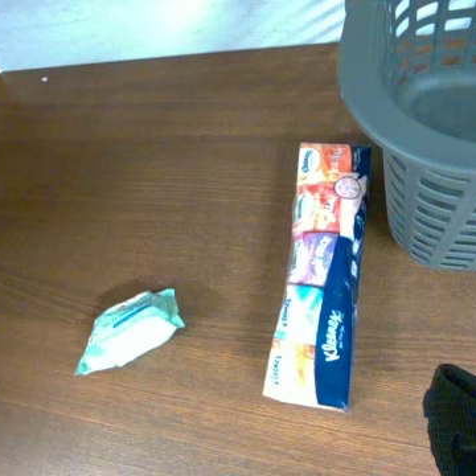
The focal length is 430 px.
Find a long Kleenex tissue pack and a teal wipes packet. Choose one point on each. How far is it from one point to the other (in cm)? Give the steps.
Long Kleenex tissue pack: at (307, 376), depth ≈ 37.8 cm
Teal wipes packet: at (136, 324), depth ≈ 45.0 cm
Gap across the image ≈ 16.7 cm
Depth gap = 45.0 − 37.8 = 7.2 cm
Total distance = √(gap across the image² + depth gap²) = √(16.7² + 7.2²) = 18.2 cm
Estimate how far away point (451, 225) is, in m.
0.297
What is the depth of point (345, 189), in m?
0.431
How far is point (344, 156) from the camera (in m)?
0.449
